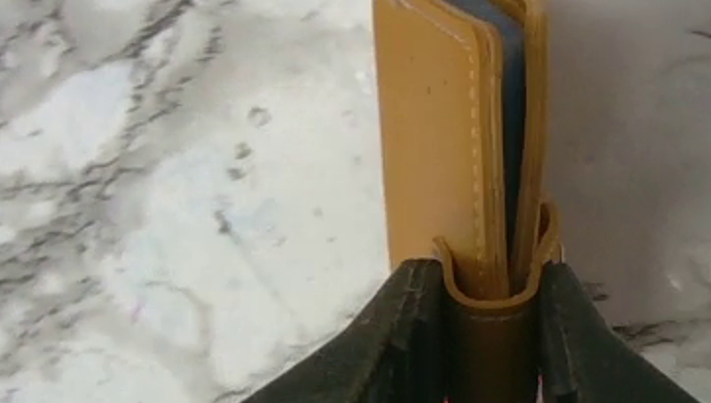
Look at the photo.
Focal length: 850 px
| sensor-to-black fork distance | Not in frame. |
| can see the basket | No. |
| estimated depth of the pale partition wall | Not in the image. |
